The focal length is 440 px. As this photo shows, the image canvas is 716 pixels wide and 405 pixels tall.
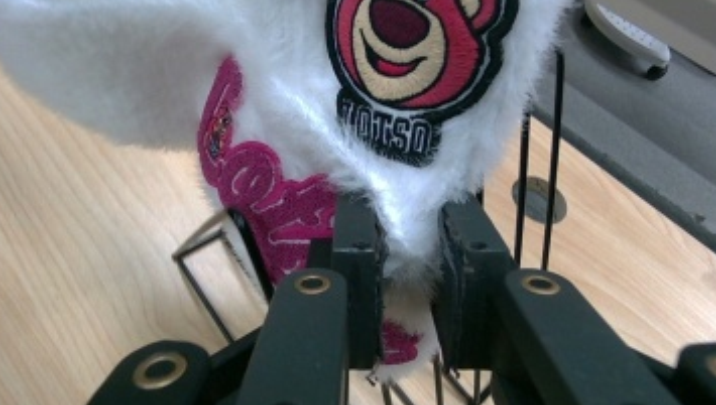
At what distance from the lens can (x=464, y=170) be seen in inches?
3.75

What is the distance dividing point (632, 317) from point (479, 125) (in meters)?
0.31

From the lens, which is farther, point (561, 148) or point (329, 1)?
point (561, 148)

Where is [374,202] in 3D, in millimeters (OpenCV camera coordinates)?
(4, 0, 98)

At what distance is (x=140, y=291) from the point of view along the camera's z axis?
0.28 meters

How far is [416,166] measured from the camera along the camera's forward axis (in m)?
0.10

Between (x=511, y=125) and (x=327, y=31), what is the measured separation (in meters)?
0.04

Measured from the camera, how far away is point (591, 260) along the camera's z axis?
0.34 m

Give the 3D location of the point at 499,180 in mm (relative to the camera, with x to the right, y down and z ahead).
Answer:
(122, -19, 376)

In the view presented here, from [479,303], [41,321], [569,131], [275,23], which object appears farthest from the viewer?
[569,131]

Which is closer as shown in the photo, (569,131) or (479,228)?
(479,228)

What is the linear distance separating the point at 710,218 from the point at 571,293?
151.7 centimetres

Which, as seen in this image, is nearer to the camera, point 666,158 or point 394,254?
point 394,254

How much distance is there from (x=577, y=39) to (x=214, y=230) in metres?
1.77

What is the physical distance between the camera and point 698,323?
1.076 feet

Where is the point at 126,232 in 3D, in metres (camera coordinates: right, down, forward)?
(-0.154, 0.020, 0.294)

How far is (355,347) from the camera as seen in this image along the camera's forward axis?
0.08 m

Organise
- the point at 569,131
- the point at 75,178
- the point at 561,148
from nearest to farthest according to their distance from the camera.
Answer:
the point at 75,178 → the point at 561,148 → the point at 569,131

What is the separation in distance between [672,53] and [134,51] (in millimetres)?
2123

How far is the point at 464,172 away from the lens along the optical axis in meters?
0.10

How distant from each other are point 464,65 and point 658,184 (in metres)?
1.47

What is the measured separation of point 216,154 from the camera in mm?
121

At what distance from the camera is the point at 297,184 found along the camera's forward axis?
0.11 m
